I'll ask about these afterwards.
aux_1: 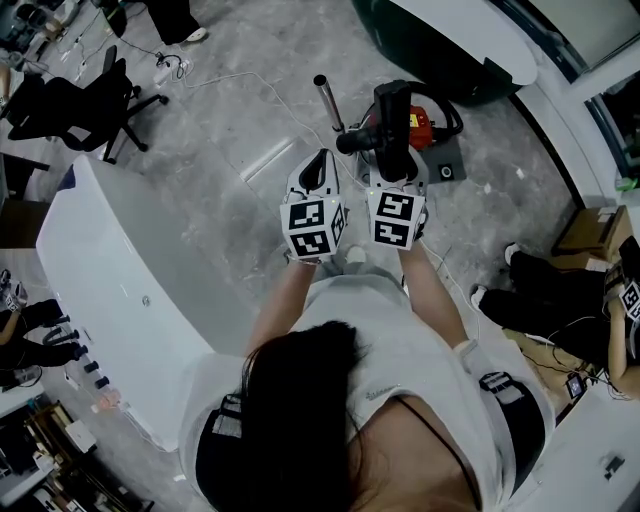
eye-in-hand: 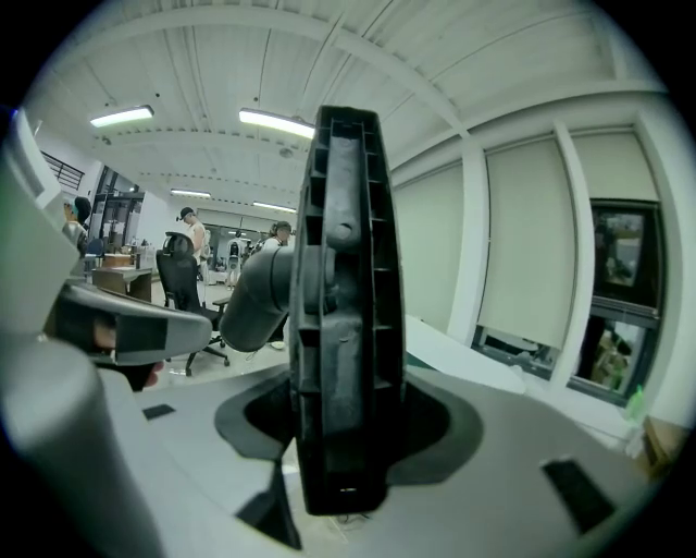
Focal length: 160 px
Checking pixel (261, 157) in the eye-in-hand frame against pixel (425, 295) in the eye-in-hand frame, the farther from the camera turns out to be pixel (261, 157) in the eye-in-hand frame.
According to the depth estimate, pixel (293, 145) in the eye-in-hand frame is 211 cm from the camera.
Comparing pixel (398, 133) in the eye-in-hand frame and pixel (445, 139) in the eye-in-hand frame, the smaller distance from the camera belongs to pixel (445, 139) in the eye-in-hand frame.
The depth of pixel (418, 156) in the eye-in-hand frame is 191 cm.
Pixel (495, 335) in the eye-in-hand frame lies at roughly 142 cm from the camera.
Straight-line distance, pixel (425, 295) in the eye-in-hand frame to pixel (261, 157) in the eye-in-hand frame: 355 cm.
